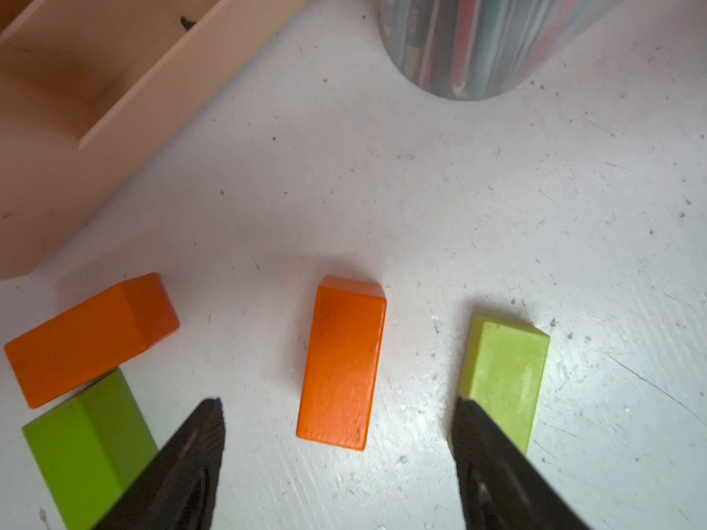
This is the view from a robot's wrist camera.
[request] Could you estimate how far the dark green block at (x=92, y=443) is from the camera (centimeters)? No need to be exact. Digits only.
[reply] 16
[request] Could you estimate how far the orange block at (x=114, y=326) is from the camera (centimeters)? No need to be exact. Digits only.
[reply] 16
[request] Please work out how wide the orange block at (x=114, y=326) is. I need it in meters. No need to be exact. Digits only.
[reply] 0.03
